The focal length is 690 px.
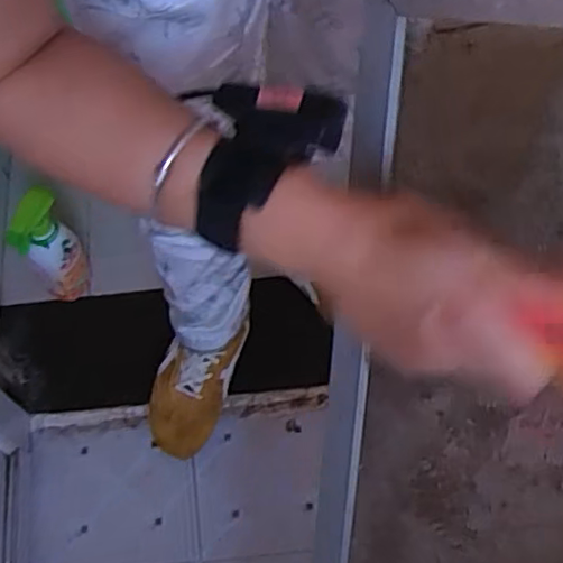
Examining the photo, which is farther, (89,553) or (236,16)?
(89,553)

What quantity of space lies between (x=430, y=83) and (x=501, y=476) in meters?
0.212

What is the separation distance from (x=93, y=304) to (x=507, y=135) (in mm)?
899

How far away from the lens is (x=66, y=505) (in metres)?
0.920

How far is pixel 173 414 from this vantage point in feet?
3.067

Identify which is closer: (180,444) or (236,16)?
(236,16)

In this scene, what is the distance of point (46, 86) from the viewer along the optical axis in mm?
339

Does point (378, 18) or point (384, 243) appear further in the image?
point (378, 18)

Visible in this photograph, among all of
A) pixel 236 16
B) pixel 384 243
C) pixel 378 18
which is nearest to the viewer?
pixel 384 243

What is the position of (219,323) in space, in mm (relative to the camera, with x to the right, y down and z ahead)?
(-82, 50, 876)

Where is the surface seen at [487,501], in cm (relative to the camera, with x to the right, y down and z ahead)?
(10.8, 11.5, 40.3)

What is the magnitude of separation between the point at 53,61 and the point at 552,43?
24.5cm

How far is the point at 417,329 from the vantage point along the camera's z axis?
0.328m

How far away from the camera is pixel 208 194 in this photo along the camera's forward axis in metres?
0.340

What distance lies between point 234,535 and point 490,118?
0.739 metres

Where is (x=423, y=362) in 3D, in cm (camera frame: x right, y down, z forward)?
(6.5, 3.6, 33.8)

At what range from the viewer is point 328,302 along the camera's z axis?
1004 mm

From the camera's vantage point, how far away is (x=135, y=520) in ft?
3.061

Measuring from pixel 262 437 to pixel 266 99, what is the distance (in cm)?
69.7

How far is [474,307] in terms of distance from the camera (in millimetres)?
315

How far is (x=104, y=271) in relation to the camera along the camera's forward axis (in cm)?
108.1

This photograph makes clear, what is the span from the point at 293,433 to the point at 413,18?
719 millimetres

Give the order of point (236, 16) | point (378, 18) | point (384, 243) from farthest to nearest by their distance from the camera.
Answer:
point (236, 16) > point (378, 18) > point (384, 243)
